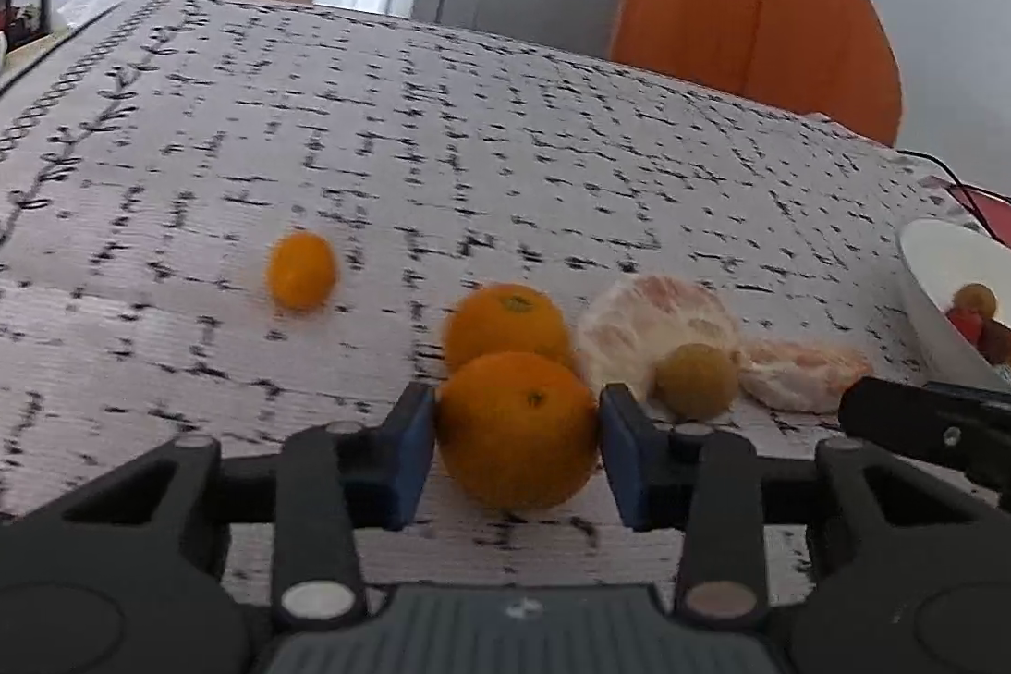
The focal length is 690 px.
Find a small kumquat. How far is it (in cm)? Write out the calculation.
Pixel: (302, 270)
Edges: (302, 231), (302, 311)
Span in pixels = 311 − 231 = 80 px
Real span ≈ 2.6 cm
Distance = focal length × real span ÷ span in pixels = 690 × 2.6 ÷ 80 = 22.4 cm
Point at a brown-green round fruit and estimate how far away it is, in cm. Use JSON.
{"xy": [700, 377], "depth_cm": 21.7}
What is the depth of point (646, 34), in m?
0.720
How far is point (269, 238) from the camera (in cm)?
23.7
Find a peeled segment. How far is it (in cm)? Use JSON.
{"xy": [800, 373], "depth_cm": 23.2}
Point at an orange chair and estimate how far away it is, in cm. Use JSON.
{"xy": [760, 15], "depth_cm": 84.9}
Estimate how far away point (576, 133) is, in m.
0.396
